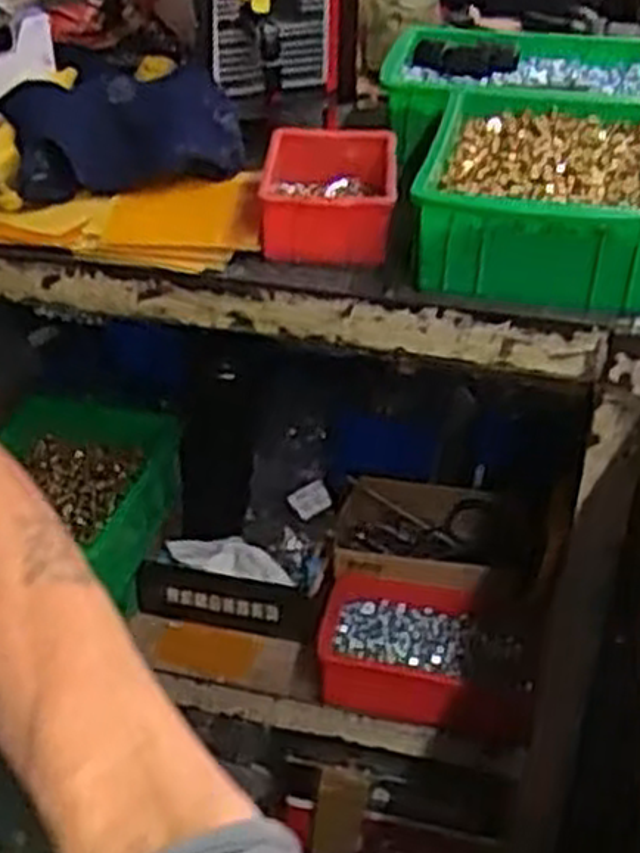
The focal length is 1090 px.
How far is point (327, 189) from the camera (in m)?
0.81
